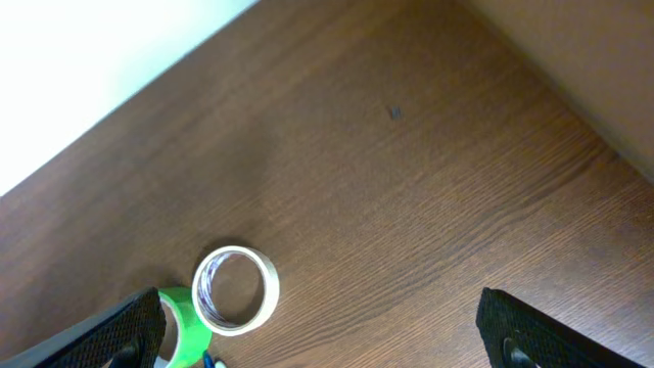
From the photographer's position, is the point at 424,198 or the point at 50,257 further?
the point at 50,257

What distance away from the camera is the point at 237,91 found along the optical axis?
42.9cm

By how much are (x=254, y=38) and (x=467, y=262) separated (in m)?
0.376

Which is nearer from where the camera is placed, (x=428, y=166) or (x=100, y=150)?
(x=428, y=166)

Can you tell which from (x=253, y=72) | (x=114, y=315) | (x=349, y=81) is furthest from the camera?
(x=253, y=72)

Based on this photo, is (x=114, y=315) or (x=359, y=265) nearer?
(x=114, y=315)

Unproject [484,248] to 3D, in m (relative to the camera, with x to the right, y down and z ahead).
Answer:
(0.155, 0.064, 0.319)

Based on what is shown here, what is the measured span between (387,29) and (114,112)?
393mm

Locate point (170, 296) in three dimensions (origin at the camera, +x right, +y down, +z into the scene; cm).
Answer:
(-15.6, 11.6, 33.5)

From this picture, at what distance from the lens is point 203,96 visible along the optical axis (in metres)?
0.439

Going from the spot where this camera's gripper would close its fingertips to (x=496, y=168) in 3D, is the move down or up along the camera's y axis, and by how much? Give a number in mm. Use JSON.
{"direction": "up", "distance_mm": 50}

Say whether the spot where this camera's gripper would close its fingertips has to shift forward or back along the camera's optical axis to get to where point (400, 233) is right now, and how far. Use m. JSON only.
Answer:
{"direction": "forward", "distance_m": 0.246}

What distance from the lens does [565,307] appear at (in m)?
0.293

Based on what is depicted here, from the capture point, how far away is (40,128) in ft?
1.445

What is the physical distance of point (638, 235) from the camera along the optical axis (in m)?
0.292

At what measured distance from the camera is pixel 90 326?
6.8 cm

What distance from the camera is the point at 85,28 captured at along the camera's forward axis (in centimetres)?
37.2

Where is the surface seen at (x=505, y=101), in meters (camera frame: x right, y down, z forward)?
(0.190, -0.085, 0.346)

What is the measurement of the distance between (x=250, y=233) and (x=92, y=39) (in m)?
0.294

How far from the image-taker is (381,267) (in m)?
0.337

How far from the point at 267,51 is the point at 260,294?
302 millimetres

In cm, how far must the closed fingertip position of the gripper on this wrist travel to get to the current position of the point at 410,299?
25.7

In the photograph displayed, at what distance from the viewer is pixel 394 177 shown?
0.355m

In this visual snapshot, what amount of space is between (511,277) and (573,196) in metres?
0.097

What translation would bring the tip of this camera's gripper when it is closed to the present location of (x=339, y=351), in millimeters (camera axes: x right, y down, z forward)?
(16, 133, 234)

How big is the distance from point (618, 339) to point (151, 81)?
0.598 m

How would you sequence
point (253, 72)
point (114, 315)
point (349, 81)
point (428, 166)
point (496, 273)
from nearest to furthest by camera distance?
1. point (114, 315)
2. point (496, 273)
3. point (428, 166)
4. point (349, 81)
5. point (253, 72)
